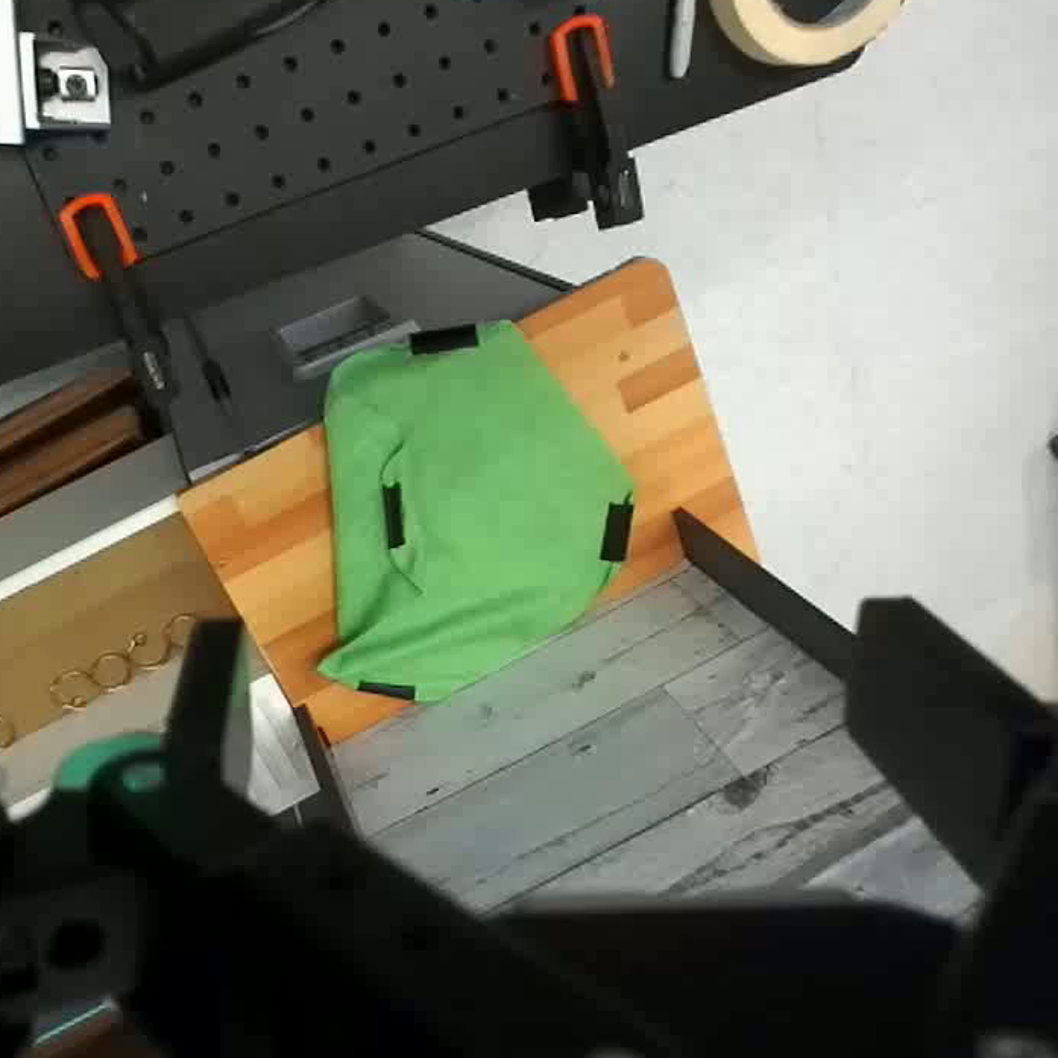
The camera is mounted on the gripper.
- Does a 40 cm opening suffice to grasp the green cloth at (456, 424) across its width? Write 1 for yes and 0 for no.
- 1
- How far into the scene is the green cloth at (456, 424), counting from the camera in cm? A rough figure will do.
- roughly 81 cm
